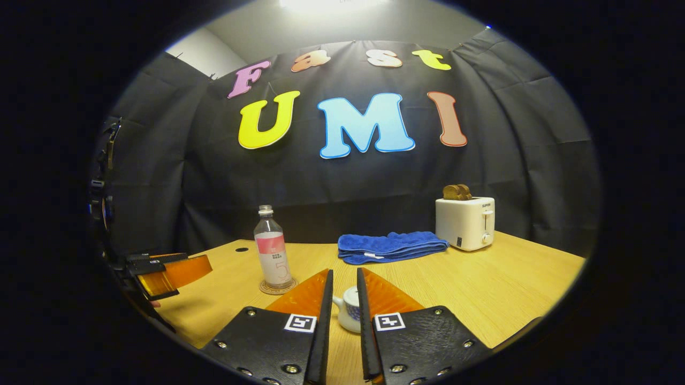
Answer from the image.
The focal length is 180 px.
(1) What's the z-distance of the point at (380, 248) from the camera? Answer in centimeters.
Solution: In this image, the depth of the point at (380, 248) is roughly 52.0 cm.
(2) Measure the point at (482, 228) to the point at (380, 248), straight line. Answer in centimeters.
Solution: The distance of the point at (482, 228) from the point at (380, 248) is about 33.1 cm.
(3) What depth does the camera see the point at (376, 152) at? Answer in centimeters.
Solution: The distance from the camera to the point at (376, 152) is 67.7 cm.
